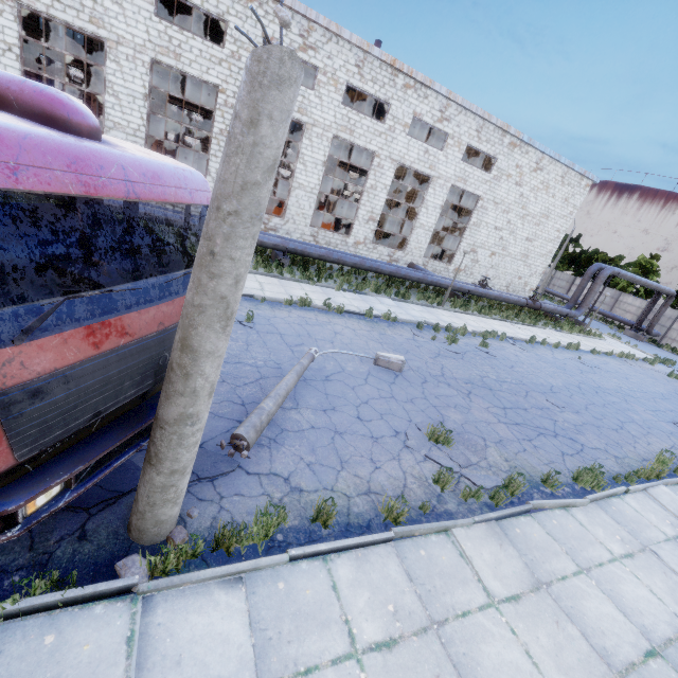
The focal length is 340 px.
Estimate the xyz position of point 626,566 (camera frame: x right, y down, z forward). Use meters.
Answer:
(4.69, 3.71, 5.53)

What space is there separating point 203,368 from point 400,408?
5776mm

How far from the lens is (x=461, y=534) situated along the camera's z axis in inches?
197

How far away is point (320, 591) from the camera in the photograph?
379cm

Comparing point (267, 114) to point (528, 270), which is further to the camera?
point (528, 270)

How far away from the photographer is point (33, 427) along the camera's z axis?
2.32 meters

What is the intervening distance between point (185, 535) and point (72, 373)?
93.7 inches

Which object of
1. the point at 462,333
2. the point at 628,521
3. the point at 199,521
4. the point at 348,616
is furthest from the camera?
the point at 462,333

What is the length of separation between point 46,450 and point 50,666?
1709 millimetres

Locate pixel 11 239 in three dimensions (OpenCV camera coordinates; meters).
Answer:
(-3.79, -1.14, 3.92)

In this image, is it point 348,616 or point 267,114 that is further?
point 348,616

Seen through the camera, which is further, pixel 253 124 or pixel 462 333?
pixel 462 333

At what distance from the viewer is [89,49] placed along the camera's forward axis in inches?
1049

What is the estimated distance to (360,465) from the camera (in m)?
5.80

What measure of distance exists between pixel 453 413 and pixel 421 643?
214 inches

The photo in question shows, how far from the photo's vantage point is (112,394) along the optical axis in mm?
2916

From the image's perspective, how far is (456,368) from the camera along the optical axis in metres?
11.4

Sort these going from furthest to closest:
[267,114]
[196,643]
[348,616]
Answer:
[348,616] → [196,643] → [267,114]

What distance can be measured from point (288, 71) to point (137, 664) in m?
4.71

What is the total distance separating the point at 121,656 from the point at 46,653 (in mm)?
564

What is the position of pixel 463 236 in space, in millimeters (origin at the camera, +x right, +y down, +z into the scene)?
(9369, -7695, 25516)

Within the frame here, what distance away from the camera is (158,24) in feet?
47.8

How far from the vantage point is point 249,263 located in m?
2.80
